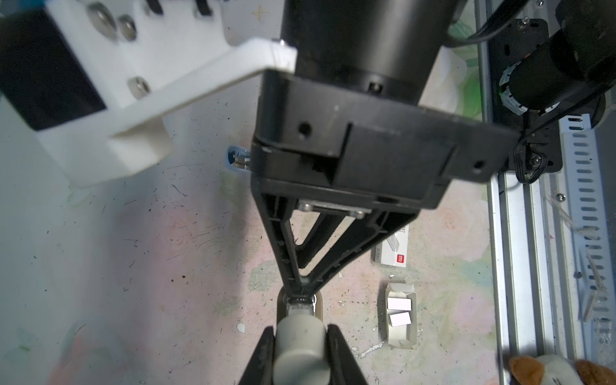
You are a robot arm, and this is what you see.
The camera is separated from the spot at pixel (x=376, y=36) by 6cm.
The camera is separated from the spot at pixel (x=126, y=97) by 7cm.
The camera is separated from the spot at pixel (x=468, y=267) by 27cm.
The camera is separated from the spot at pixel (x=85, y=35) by 6cm.
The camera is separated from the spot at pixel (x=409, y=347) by 25cm.
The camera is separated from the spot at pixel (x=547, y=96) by 25cm.
